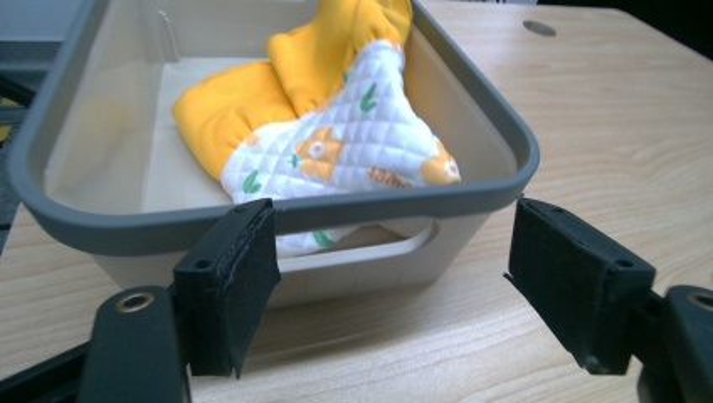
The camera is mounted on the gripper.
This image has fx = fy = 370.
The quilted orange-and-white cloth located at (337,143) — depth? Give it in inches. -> Approx. 7.5 in
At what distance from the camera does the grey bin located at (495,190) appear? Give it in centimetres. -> Approx. 13.5 cm
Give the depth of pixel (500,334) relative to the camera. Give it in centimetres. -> Approx. 19.5 cm
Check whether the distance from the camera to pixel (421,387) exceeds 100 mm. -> Yes
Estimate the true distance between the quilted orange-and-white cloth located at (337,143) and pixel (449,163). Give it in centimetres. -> Approx. 6.0 cm
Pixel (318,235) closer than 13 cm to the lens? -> No
